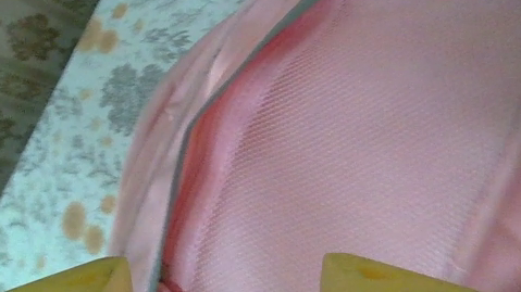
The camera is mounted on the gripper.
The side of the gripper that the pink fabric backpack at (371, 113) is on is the right.
